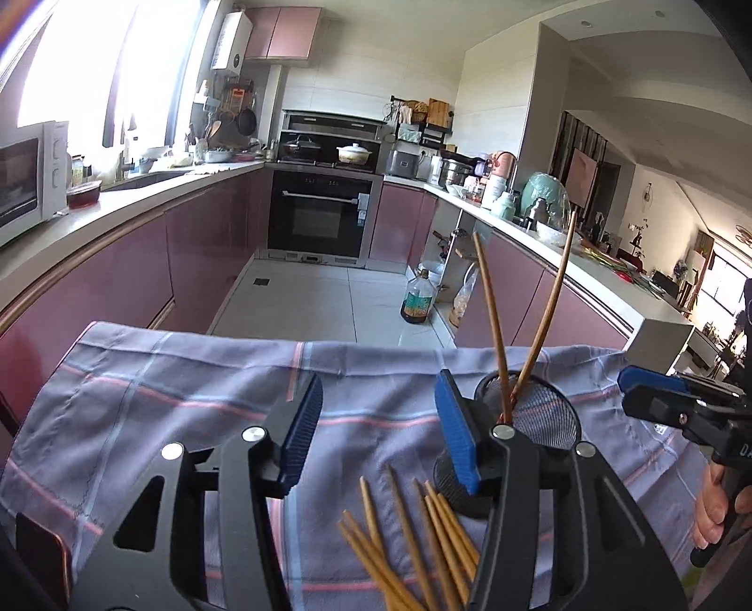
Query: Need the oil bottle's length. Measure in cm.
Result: 34.9 cm
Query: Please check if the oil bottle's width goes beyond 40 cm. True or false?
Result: False
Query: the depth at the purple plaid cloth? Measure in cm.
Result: 20.3 cm
